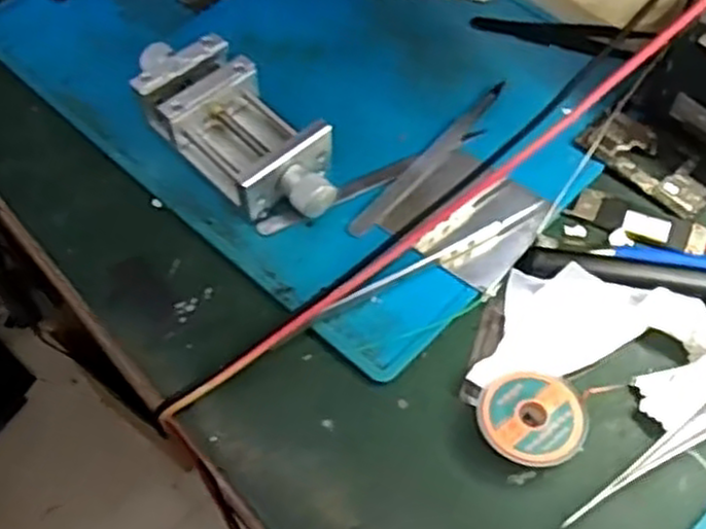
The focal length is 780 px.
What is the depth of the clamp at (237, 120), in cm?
40.9
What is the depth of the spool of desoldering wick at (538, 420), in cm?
33.4
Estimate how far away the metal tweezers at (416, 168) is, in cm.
41.4
